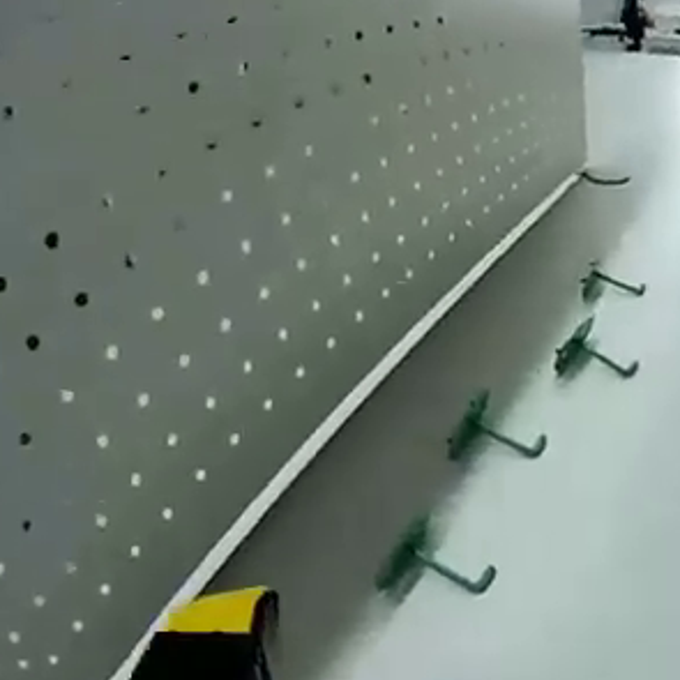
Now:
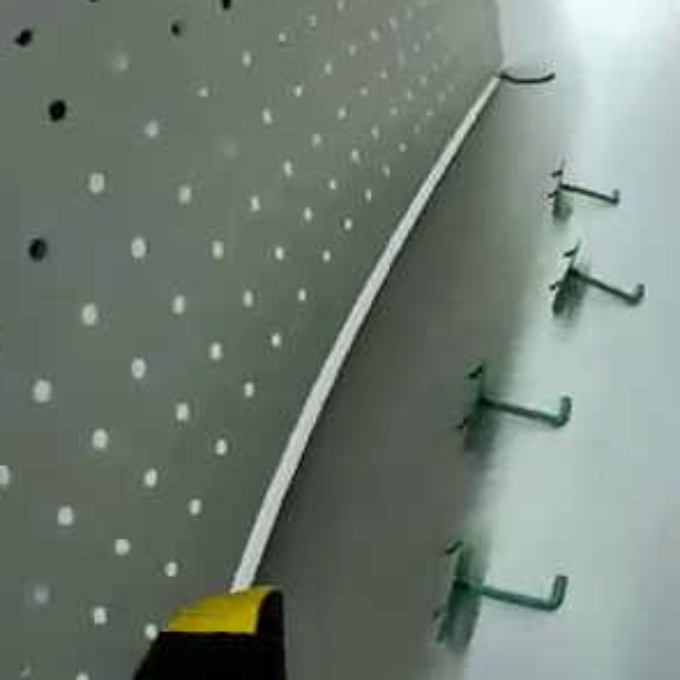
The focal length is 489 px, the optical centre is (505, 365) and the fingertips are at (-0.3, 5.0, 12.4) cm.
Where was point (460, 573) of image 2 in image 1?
[414, 542]
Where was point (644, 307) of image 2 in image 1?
[637, 381]
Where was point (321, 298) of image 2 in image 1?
[347, 349]
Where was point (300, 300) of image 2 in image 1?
[328, 346]
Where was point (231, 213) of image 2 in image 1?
[278, 266]
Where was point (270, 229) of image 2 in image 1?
[311, 285]
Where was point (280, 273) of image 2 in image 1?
[314, 320]
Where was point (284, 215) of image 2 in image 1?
[325, 277]
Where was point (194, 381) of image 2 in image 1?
[225, 384]
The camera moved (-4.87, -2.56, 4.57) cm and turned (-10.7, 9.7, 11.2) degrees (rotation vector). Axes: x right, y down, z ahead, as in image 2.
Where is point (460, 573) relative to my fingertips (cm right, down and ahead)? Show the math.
Match in image 1: (414, 542)
Lens distortion: large, but it has little effect on this depth
With the camera's turn undone = (414, 542) rotated by (10.7, -9.7, -11.2) degrees = (360, 471)
Shift in y = 471 - 573 = -102 px
Pixels from centre = 471 - 365 = 106 px
Depth = (focal length * move down - pixels from centre * move ahead) / shift = (489 * (-2.56) - 106 * 4.57) / (-102) = (-1251.84 - 484.42) / (-102) = -1736.26 / (-102) = 17.0 cm
Right of the camera ≈ -1.7 cm
Down from the camera ≈ 7.8 cm
Offset = (right, down, depth) - fingertips = (-1.7, 7.8, 17.0) - (-0.3, 5.0, 12.4) = (-1.4, 2.8, 4.6) cm
Would closing now pinch that exact spot? no
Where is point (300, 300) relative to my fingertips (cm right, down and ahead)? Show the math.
Match in image 1: (328, 346)
Lens distortion: too large to triangulate
Depth ≈ 20.5 cm
Right of the camera ≈ -9.2 cm
Down from the camera ≈ -2.9 cm
Offset = (right, down, depth) - fingertips = (-9.2, -2.9, 20.5) - (-0.3, 5.0, 12.4) = (-8.9, -7.9, 8.1) cm
Would closing now pinch that exact spot? no
